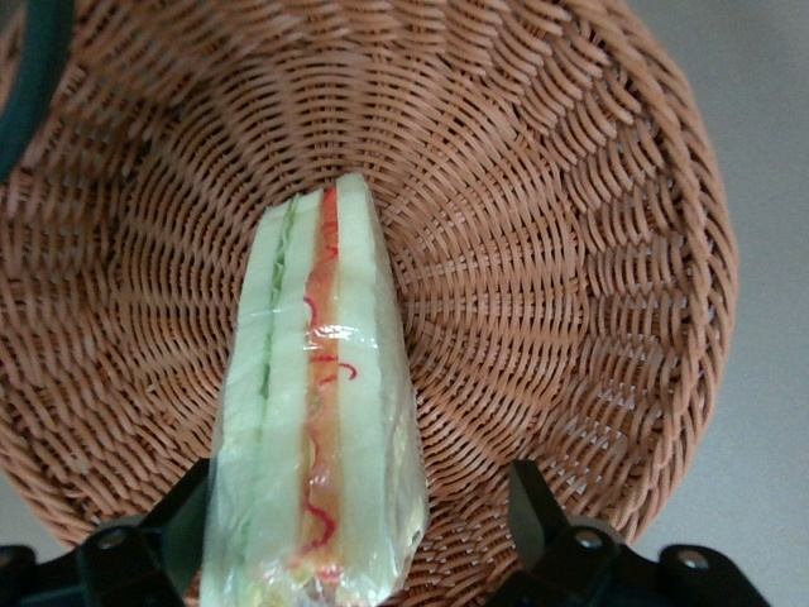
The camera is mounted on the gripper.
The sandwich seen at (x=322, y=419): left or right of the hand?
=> left
